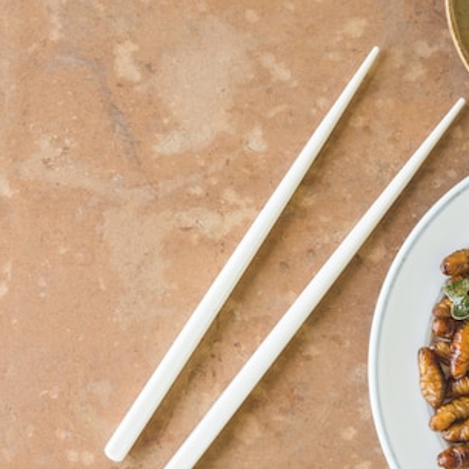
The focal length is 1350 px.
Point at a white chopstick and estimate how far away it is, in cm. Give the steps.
Position in the image: (228, 277)
Edges: (111, 459), (375, 46)
Span in the image = sqrt((375 - 111)^2 + (459 - 46)^2) = 490 px
Real span: about 23.4 cm
Distance from the camera = focal length * real span / span in the image = 1350 * 23.4 / 490 = 64.5 cm
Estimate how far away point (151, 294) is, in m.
0.660
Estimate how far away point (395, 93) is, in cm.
64.9
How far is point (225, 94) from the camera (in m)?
0.654
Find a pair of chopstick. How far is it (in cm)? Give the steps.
Position in the image: (289, 315)
Edges: (120, 460), (459, 100)
Span in the image = sqrt((459 - 120)^2 + (460 - 100)^2) = 494 px
Real span: about 23.6 cm
Distance from the camera = focal length * real span / span in the image = 1350 * 23.6 / 494 = 64.5 cm
